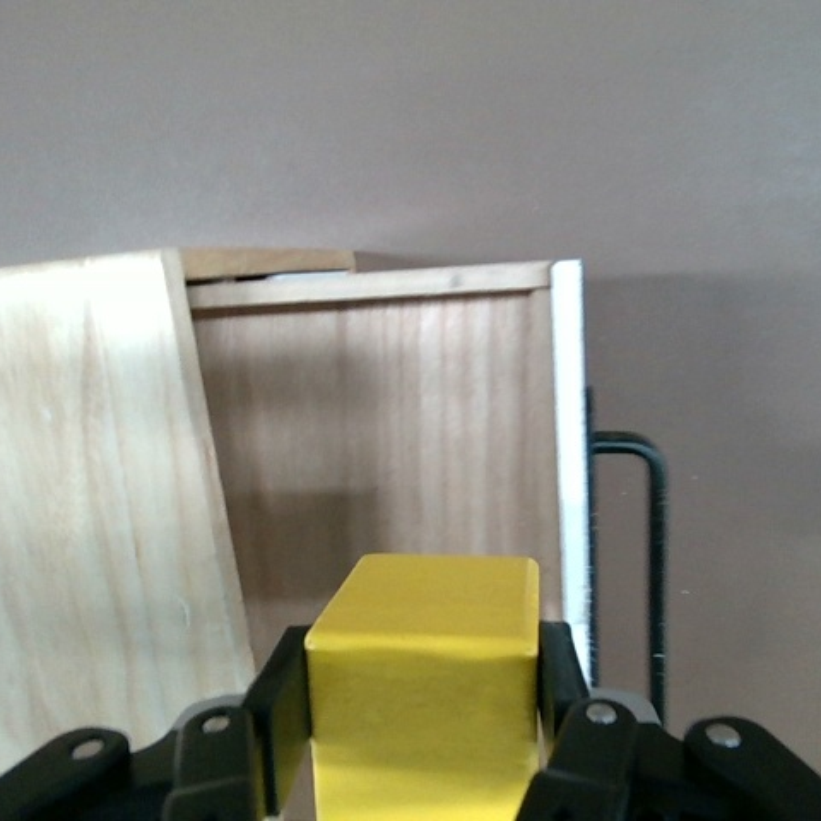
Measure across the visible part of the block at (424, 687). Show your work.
Physical size ≈ 4.9 cm
Endpoints: (310, 687), (534, 687)
Apparent size = 534 - 310 = 224 px
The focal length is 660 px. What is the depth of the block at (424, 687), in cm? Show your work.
Depth = focal length * physical size / apparent size = 660 * 4.9 / 224 = 14.4 cm
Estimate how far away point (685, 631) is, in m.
0.45
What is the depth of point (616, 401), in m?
0.42
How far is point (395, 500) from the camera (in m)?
0.32
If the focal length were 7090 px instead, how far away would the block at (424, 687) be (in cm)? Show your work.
Depth = focal length * physical size / apparent size = 7090 * 4.9 / 224 = 155.1 cm
